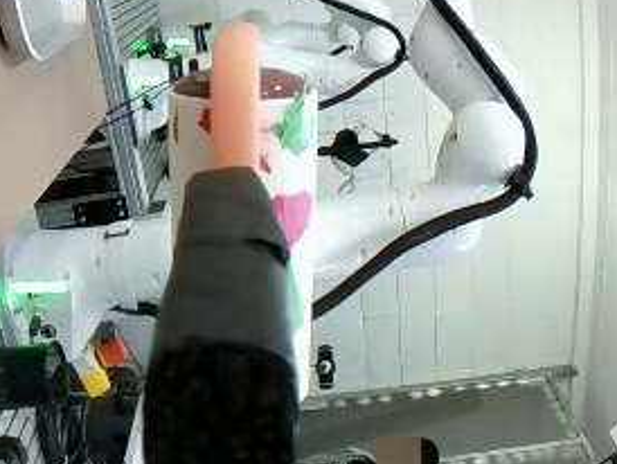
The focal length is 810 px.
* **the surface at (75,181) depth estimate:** 236.7 centimeters
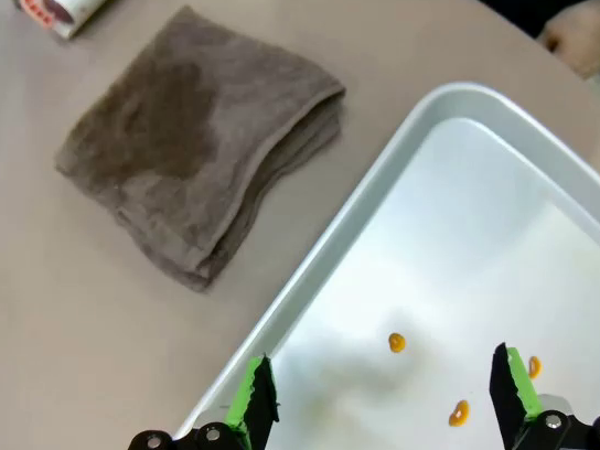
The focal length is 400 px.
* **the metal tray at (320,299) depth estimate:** 24.3 centimeters
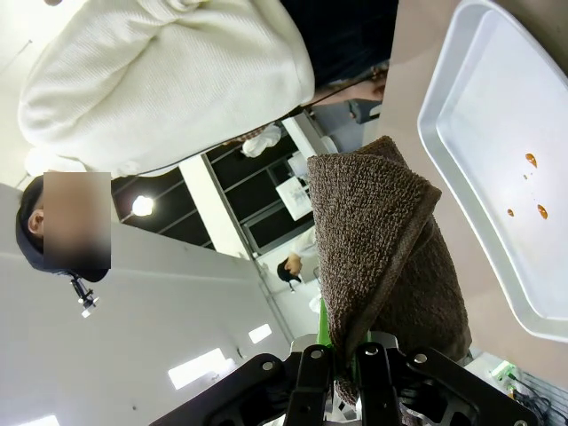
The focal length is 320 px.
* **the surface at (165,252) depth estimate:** 342.3 centimeters
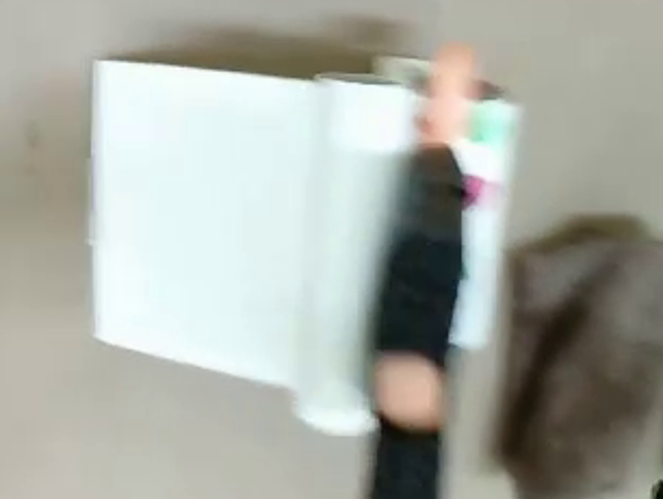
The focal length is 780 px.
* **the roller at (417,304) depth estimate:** 17.7 centimeters
